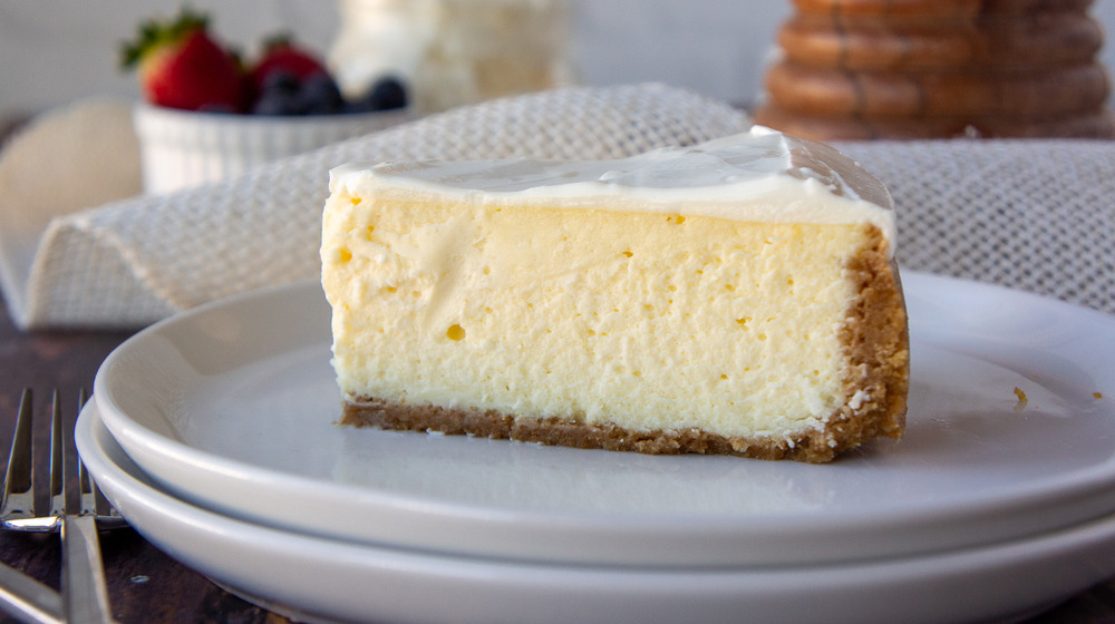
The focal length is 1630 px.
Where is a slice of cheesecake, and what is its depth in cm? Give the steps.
Location: (624, 298)
Edges: (326, 289), (901, 311)
Apparent span = √((901 − 326)² + (311 − 289)²) = 575 px
True span ≈ 11.2 cm
Depth = focal length × true span ÷ apparent span = 1630 × 11.2 ÷ 575 = 31.7 cm
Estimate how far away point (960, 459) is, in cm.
30.3
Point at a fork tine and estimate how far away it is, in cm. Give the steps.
Location: (57, 458)
Edges: (56, 390), (59, 517)
Apparent span = √((59 − 56)² + (517 − 390)²) = 127 px
True span ≈ 2.3 cm
Depth = focal length × true span ÷ apparent span = 1630 × 2.3 ÷ 127 = 29.5 cm
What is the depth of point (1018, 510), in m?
0.248
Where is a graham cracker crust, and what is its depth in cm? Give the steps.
Location: (817, 446)
Edges: (340, 423), (907, 366)
Apparent span = √((907 − 340)² + (423 − 366)²) = 570 px
True span ≈ 10.8 cm
Depth = focal length × true span ÷ apparent span = 1630 × 10.8 ÷ 570 = 30.9 cm
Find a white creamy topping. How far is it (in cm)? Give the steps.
Location: (660, 184)
Edges: (330, 175), (888, 193)
Apparent span = √((888 − 330)² + (193 − 175)²) = 558 px
True span ≈ 10.8 cm
Depth = focal length × true span ÷ apparent span = 1630 × 10.8 ÷ 558 = 31.5 cm
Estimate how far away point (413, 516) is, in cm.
24.7
